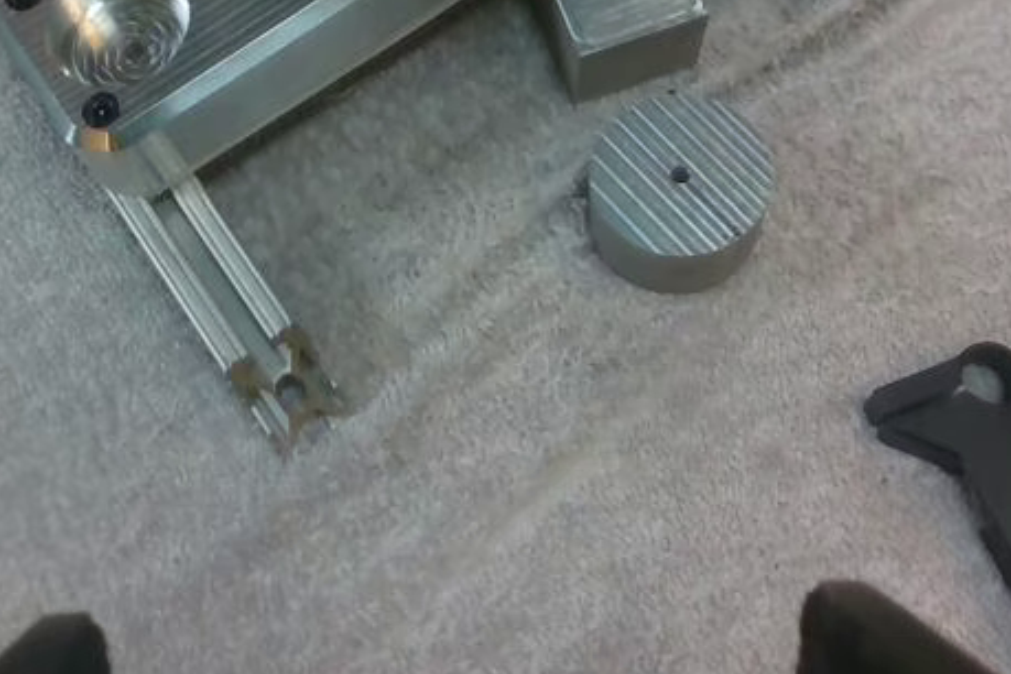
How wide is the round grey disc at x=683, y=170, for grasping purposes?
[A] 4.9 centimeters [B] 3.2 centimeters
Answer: [A]
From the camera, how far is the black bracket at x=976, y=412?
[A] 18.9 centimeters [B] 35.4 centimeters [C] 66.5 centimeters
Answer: [B]
